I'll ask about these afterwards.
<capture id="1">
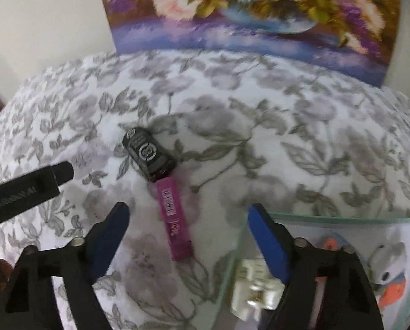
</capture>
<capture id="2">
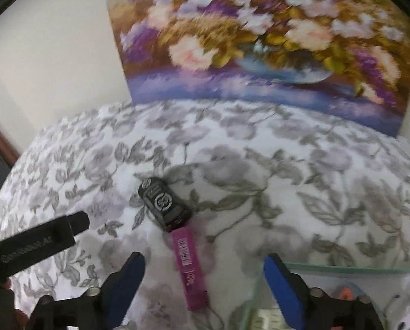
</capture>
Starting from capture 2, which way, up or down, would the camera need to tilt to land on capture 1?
down

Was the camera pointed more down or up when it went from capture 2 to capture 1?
down

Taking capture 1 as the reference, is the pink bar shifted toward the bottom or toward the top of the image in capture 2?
toward the bottom

